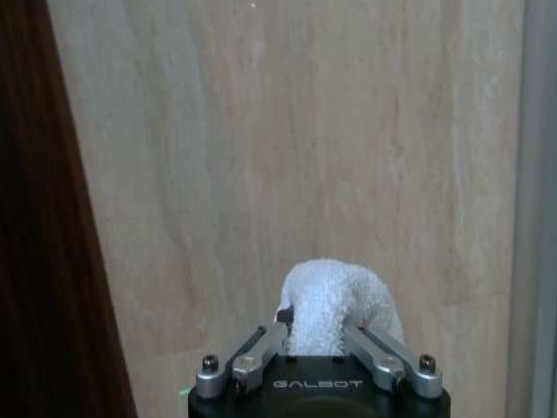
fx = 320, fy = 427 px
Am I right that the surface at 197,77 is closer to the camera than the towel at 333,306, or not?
No.

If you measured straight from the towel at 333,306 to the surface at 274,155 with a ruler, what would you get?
18.8 centimeters.

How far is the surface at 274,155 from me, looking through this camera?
32.9 centimeters.

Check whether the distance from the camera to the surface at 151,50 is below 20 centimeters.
No.

